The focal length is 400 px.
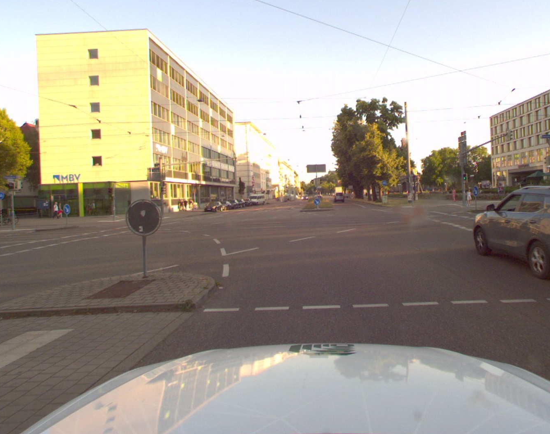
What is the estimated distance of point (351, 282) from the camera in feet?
23.0

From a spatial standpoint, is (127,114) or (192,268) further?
(127,114)

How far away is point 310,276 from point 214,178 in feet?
239

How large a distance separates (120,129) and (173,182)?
11335 millimetres

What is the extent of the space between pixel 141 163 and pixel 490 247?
1874 inches

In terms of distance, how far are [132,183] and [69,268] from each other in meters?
43.0

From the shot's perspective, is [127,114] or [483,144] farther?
[127,114]

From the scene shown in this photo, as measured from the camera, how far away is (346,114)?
6218 centimetres

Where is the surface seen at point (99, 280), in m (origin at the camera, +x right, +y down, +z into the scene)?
(-3.24, 1.16, 7.98)

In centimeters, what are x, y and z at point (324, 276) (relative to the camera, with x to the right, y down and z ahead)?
(101, 113, 769)

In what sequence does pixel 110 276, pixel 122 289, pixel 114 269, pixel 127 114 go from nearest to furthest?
pixel 122 289, pixel 110 276, pixel 114 269, pixel 127 114

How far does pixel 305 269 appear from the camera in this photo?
833 cm

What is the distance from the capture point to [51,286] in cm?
830

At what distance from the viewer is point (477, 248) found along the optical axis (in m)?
10.0

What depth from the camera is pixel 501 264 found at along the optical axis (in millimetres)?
7874

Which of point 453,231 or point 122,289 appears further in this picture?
point 453,231

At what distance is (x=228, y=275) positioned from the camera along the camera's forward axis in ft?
26.4

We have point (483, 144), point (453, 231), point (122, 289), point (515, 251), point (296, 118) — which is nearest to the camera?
point (122, 289)

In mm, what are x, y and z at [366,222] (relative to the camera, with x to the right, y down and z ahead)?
(4553, 246, 19085)

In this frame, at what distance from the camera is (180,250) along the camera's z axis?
12676 mm

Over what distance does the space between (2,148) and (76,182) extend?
26.4 feet

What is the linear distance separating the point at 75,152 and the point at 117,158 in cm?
530

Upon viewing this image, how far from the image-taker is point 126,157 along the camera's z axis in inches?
2003
